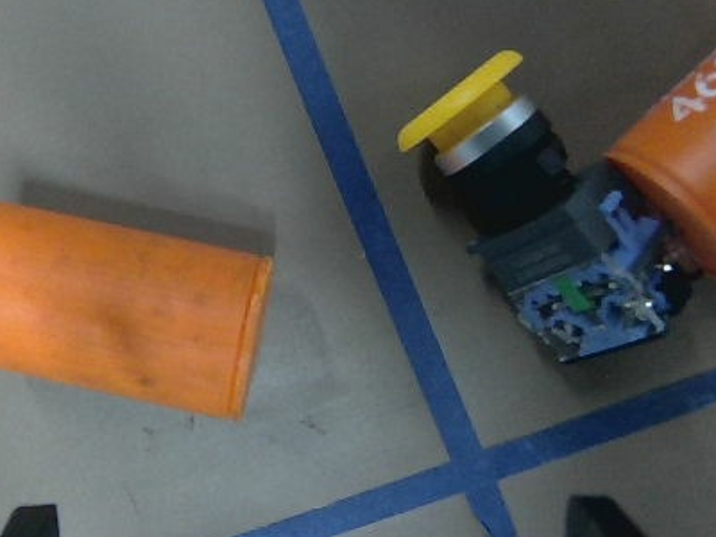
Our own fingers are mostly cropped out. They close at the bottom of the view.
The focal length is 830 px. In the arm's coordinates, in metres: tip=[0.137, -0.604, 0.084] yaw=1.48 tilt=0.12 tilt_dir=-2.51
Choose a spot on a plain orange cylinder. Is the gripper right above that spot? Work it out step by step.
Plain orange cylinder: at (147, 317)
Spot straight below the gripper: (309, 405)
Offset right in the image ≈ -0.039 m
Offset up in the image ≈ 0.034 m
Image right, in the arm's axes = (cos(yaw), sin(yaw)) = (cos(1.48), sin(1.48)) = (0.091, 0.996)
Image up, in the arm's axes = (-sin(yaw), cos(yaw)) = (-0.996, 0.091)
Move = offset right * image right + offset up * image up = -0.039 * (0.091, 0.996) + 0.034 * (-0.996, 0.091) = (-0.037, -0.036) m
New position = tip + move = (0.137, -0.604) + (-0.037, -0.036) = (0.100, -0.640) m
Distance to move = sqrt((-0.037)^2 + (-0.036)^2) = 0.052 m
Lined up (within 0.02 m)? 0.052 >= 0.02, so no
